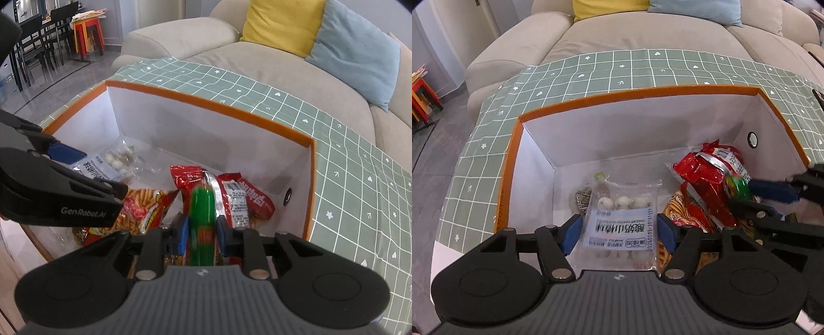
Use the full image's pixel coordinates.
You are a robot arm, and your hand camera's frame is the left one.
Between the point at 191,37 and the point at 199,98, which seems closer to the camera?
the point at 199,98

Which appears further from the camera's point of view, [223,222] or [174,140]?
[174,140]

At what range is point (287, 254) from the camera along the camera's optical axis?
6.7 centimetres

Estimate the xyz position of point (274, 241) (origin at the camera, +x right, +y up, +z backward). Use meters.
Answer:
(0.035, -0.033, -0.085)

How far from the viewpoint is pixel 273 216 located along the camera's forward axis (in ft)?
0.796

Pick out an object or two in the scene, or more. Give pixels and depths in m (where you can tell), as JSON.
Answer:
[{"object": "blue cushion", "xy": [353, 51]}, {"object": "yellow cushion", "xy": [278, 28], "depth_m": 0.676}, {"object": "orange-rimmed white box", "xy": [205, 102], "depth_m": 0.205}, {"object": "green sausage", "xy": [202, 206], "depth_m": 0.134}]

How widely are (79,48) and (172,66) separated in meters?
2.098

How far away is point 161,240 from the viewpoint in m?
0.084

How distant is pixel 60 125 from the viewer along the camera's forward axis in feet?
0.632

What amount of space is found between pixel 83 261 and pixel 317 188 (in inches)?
12.74

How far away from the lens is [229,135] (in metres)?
0.222

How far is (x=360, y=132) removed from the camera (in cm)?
40.4

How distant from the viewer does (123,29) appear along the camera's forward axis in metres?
1.540

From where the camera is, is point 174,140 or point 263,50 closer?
point 174,140

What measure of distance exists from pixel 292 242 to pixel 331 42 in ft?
3.005

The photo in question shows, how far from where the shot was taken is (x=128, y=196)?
0.178m

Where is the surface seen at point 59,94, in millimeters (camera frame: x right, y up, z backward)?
(-1300, 721, -1279)

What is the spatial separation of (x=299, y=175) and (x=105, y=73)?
187.2 centimetres
